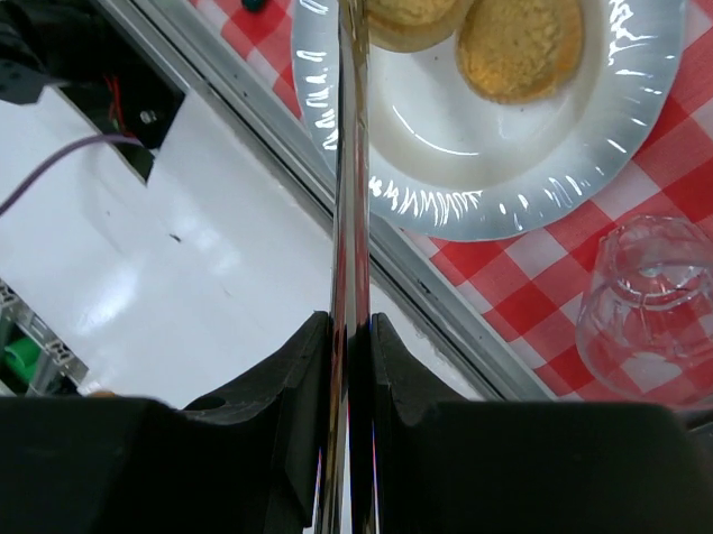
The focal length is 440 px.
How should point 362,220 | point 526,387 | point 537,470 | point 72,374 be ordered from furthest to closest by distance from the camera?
point 72,374 > point 526,387 > point 362,220 > point 537,470

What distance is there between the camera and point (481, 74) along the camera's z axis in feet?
0.749

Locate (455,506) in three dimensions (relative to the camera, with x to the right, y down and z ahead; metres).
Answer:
(0.007, 0.016, 0.029)

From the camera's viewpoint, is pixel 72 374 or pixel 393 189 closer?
pixel 393 189

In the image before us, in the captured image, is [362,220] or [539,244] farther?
[539,244]

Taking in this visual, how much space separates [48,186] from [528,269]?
20.98 inches

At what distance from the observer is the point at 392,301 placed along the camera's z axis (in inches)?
14.64

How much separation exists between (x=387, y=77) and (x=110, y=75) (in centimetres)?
26.4

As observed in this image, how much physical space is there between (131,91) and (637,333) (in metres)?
0.448

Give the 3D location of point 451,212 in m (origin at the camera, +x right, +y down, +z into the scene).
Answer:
(0.061, -0.035, 0.278)

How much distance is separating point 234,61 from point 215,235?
165 millimetres

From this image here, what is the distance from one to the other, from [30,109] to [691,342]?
0.636 metres

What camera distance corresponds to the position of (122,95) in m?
0.396

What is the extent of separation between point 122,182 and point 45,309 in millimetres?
319

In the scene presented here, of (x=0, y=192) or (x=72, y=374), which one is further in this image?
(x=72, y=374)

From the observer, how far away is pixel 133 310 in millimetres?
551

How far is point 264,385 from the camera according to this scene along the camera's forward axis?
0.084 metres

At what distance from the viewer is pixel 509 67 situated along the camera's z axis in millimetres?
221

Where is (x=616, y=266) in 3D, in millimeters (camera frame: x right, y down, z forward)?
(135, 0, 224)

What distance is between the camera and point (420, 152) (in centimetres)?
29.0

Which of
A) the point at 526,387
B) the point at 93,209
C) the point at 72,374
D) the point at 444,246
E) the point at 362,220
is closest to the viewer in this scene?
the point at 362,220

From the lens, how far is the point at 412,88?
0.925 feet

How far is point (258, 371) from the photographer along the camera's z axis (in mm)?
92
